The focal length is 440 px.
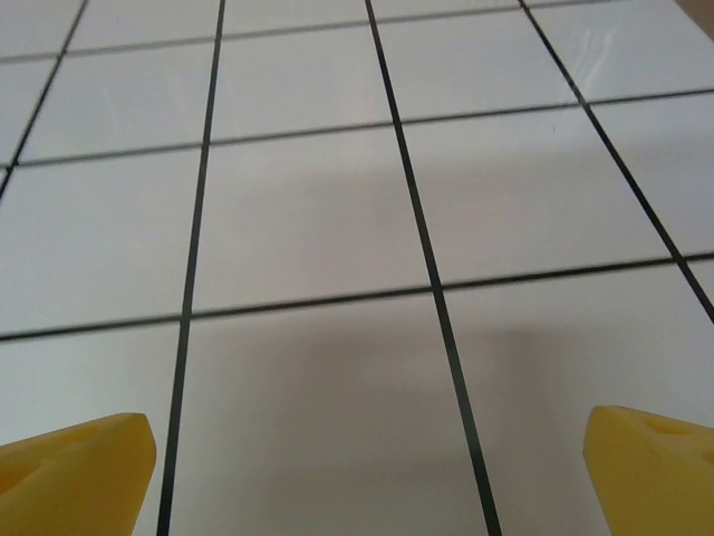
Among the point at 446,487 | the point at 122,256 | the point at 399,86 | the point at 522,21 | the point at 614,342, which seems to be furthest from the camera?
the point at 522,21

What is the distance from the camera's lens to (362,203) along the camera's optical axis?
0.202 metres

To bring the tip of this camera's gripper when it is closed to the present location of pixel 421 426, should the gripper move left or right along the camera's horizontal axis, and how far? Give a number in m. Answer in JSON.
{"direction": "right", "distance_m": 0.020}

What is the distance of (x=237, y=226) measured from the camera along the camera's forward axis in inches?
7.78

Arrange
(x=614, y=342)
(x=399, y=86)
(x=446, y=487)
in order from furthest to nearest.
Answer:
(x=399, y=86) → (x=614, y=342) → (x=446, y=487)

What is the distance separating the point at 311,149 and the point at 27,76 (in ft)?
0.634

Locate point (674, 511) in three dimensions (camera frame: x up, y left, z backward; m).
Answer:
(-0.037, -0.049, -0.068)

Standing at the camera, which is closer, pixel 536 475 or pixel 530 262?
pixel 536 475

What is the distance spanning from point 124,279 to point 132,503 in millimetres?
119

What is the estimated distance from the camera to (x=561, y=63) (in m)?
0.255

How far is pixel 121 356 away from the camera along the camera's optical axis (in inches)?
6.54

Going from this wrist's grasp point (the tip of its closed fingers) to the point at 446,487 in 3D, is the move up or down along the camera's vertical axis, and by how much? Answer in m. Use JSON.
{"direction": "down", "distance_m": 0.033}

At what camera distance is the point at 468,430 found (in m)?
0.147

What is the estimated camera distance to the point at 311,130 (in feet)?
0.757

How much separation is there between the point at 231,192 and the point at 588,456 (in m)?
0.176

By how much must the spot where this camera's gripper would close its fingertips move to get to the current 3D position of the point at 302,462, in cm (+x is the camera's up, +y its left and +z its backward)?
(-2.8, 2.0, -5.1)

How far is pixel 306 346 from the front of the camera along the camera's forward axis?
165mm

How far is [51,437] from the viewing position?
3.13 inches

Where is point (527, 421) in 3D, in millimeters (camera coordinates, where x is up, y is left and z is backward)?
(-50, -58, -148)

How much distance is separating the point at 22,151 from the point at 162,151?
0.077 meters

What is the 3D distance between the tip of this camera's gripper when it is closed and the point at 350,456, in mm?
57

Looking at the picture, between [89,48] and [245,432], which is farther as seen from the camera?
[89,48]

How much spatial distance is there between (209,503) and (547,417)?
0.114 meters

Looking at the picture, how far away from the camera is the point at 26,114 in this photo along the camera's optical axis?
0.813ft

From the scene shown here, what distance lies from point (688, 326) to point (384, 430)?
0.121 metres

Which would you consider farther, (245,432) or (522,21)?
(522,21)

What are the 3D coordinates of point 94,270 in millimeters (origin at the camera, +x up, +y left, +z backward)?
(1, 113, -188)
